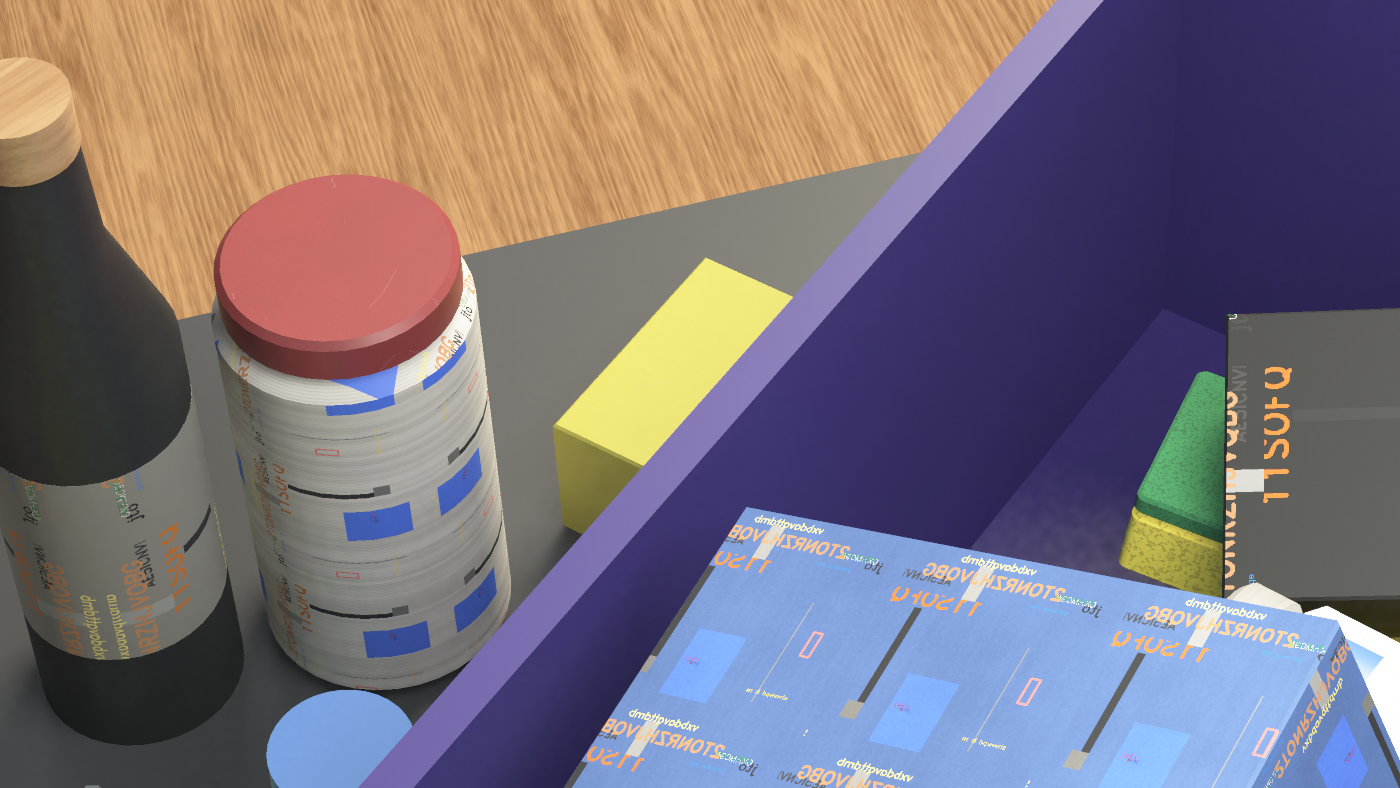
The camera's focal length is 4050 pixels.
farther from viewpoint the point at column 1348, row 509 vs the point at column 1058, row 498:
point at column 1058, row 498
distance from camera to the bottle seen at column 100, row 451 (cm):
108.7
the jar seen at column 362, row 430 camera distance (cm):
109.9
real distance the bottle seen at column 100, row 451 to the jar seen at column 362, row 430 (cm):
7.0
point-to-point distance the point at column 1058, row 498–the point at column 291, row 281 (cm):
26.2
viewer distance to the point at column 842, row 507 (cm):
111.2
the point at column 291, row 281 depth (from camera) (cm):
109.4
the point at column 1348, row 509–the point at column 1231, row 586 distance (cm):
3.6
